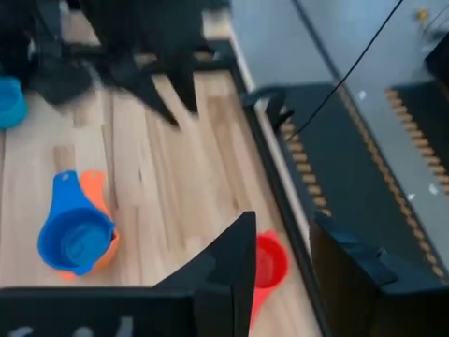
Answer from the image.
Input: State the lateral offset of the blue measuring cup at (76, 233) with respect to the gripper tips.
[A] 25.3 cm to the right
[B] 25.3 cm to the left
Output: [B] 25.3 cm to the left
Input: Report the distance the blue measuring cup at (76, 233) lies ahead of the fingertips along the gripper's heading.
[A] 50.7 cm
[B] 25.1 cm
[C] 12.4 cm
Output: [B] 25.1 cm
